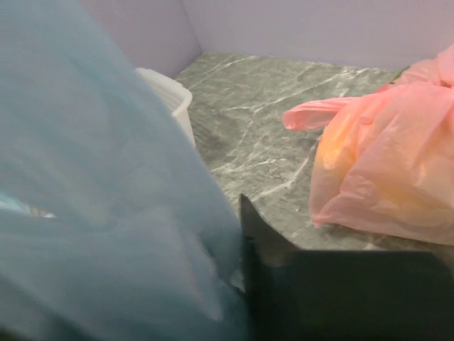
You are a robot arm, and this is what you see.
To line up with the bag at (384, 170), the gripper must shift right.
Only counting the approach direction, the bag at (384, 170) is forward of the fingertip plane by 66 millimeters.
